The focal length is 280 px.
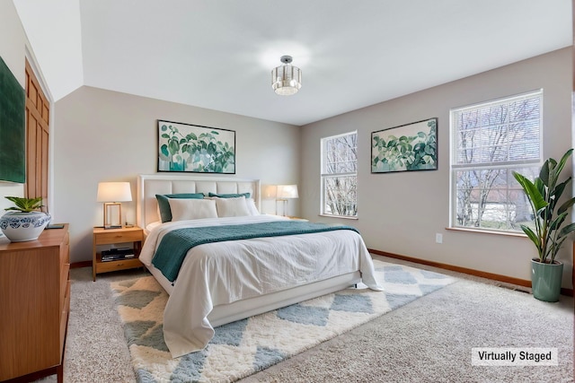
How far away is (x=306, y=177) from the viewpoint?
5883mm

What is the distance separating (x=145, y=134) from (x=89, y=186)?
3.42ft

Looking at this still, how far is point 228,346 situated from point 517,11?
3.37 m

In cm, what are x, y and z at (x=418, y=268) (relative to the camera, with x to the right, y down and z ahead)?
(178, 105, 375)

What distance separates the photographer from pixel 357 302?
262cm

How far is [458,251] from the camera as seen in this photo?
3586 mm

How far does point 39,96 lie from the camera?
2.79 meters

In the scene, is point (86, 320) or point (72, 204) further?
point (72, 204)

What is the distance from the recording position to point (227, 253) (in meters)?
2.16

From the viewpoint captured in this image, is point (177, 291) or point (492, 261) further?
point (492, 261)

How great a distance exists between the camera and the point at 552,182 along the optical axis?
265cm

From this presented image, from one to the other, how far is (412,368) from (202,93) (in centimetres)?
394

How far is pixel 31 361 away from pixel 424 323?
255 cm

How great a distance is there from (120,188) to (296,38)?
278cm

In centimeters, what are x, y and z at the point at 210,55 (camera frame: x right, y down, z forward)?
(-80, -143, 288)

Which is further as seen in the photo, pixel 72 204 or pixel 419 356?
pixel 72 204

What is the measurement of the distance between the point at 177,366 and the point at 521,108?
13.6 feet

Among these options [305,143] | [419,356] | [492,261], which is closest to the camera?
[419,356]

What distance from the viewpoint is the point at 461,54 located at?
9.44 ft

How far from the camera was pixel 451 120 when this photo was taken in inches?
145

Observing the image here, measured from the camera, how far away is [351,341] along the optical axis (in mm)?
1973

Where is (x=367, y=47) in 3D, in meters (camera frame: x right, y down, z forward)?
(0.79, -1.43, 2.73)

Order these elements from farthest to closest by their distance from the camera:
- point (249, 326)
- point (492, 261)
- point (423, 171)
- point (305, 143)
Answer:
1. point (305, 143)
2. point (423, 171)
3. point (492, 261)
4. point (249, 326)
